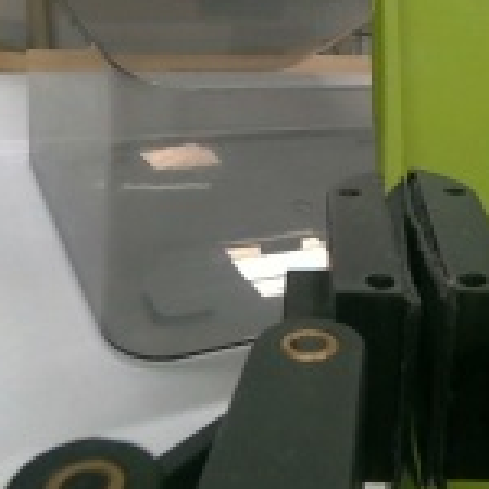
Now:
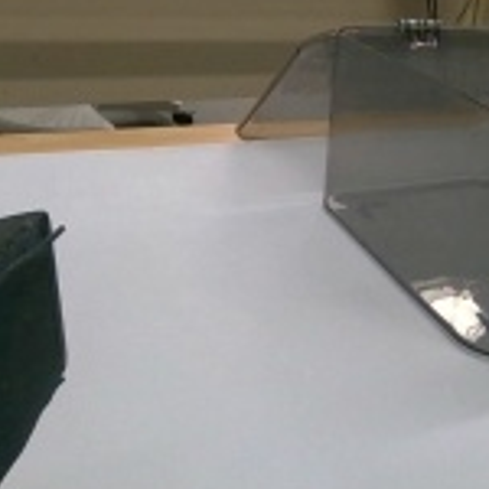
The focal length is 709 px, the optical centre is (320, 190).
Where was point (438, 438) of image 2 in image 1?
[10, 469]
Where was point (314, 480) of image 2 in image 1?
out of view
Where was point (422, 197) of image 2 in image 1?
[76, 160]
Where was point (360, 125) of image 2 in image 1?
[42, 65]
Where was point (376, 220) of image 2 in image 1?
[55, 181]
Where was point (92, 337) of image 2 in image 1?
out of view
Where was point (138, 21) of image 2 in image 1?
out of view
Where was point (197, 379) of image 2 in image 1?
out of view
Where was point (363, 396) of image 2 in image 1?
out of view
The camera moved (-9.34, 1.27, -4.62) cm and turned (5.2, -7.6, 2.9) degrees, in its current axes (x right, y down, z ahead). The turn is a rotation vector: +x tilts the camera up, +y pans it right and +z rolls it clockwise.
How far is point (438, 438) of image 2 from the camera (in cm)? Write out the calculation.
Same point in image 1: (10, 469)
Lens distortion: small
With the camera's turn undone = (10, 469) rotated by (-5.2, 7.6, -2.9) degrees = (122, 544)
Parallax in x = 122 - 438 = -316 px
Pixels from centre = 122 - 320 = -198 px
Depth = (focal length × move right - pixels from centre × move ahead) / parallax = (709 × (-9.34) - (-198) × (-4.62)) / (-316) = (-6622.06 - 914.76) / (-316) = -7536.82 / (-316) = 23.9 cm
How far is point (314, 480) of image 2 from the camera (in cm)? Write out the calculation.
Same point in image 1: out of view, so can't triangulate
Depth ≈ 21.4 cm
